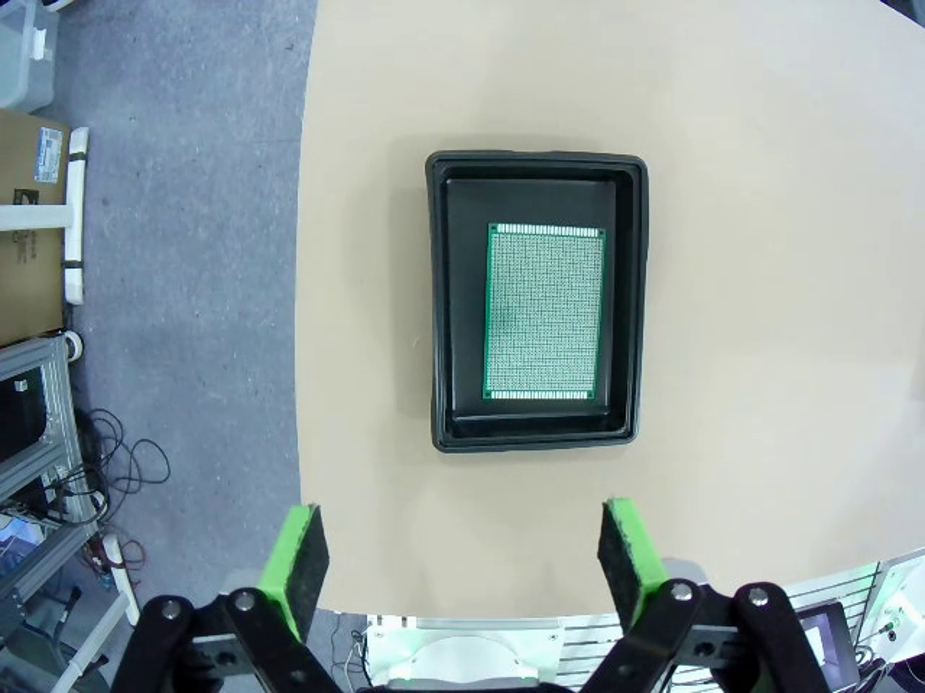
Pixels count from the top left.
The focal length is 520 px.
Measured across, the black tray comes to 0.13 m.
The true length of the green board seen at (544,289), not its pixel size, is 0.12 m.
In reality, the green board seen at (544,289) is 0.08 m wide.
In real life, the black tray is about 0.19 m long.
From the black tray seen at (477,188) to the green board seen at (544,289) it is 0.08 m.
